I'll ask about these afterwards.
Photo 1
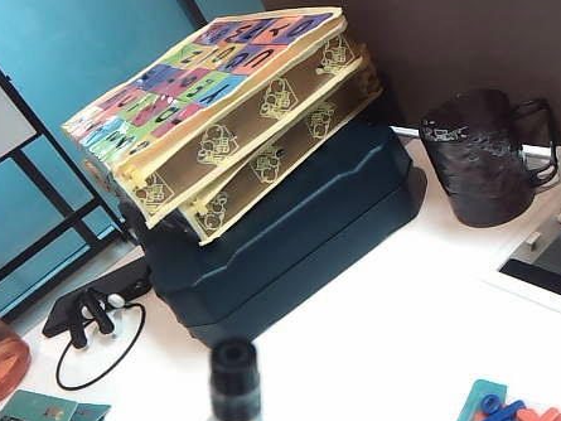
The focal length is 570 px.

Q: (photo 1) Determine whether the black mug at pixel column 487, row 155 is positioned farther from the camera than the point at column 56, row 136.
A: no
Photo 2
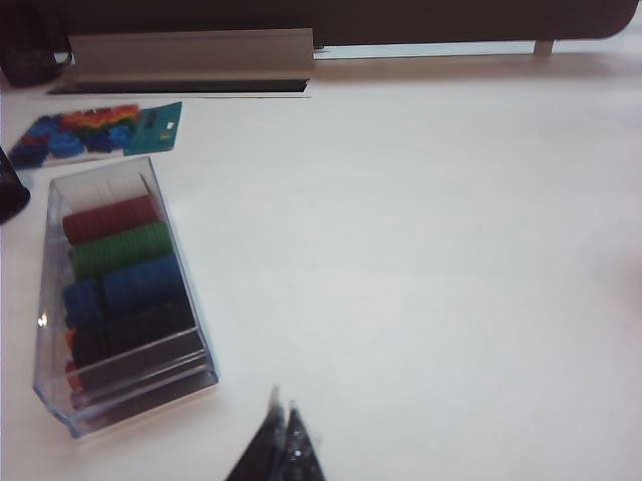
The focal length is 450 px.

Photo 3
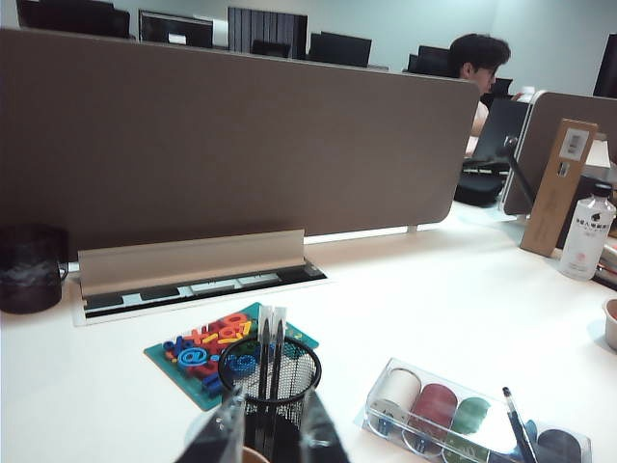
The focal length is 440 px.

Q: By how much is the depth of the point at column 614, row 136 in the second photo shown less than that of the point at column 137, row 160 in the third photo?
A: 21.0 cm
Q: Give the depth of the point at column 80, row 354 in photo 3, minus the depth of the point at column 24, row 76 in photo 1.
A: -230.5 cm
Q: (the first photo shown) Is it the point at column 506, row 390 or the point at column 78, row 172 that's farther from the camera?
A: the point at column 78, row 172
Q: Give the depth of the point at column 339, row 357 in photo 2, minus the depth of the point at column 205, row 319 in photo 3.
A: -35.1 cm
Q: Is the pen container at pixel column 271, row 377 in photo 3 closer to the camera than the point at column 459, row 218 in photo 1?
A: yes
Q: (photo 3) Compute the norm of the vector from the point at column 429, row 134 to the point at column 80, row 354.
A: 73.7 cm
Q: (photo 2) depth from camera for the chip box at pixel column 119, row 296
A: 24.8 cm
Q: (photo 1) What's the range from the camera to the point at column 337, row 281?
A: 55.4 cm
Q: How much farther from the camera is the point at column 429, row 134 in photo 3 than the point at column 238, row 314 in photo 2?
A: 63.3 cm
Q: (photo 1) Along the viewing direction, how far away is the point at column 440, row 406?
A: 39.2 cm
